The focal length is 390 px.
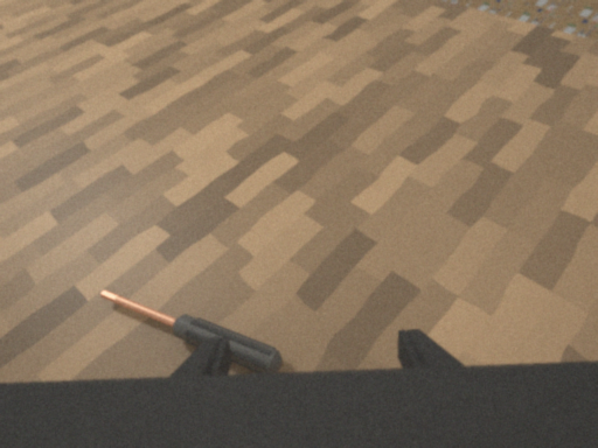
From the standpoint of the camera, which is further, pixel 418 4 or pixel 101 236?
pixel 418 4

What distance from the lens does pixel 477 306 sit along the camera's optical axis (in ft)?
0.658

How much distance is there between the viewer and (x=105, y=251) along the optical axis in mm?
242

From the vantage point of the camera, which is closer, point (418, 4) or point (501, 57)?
point (501, 57)

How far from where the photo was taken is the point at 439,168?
26.2 cm

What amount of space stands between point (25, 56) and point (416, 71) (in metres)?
0.398

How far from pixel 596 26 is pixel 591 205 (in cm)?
204.2

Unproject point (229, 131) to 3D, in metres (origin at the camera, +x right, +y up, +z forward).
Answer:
(-0.054, 0.073, 0.305)

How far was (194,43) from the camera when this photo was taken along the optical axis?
15.60 inches

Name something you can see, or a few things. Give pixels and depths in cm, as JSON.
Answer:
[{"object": "screwdriver", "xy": [200, 329], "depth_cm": 19.1}]

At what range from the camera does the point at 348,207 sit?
0.814ft

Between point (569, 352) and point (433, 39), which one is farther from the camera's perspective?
point (433, 39)

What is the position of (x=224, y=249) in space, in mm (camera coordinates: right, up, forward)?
(-45, -15, 235)

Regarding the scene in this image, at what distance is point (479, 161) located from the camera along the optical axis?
26.3 centimetres

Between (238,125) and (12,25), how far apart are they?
36.3 cm

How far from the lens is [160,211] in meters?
0.258

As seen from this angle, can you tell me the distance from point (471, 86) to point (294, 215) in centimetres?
19.0

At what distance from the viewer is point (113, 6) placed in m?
0.469
